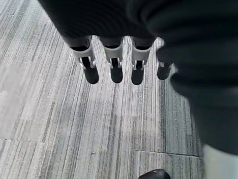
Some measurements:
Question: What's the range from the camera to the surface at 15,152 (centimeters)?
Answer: 49.8

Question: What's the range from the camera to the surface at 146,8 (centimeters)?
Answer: 6.1

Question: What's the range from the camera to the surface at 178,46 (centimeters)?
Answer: 6.1

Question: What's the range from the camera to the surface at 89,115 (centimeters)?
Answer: 55.2

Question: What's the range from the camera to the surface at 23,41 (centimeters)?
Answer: 66.5

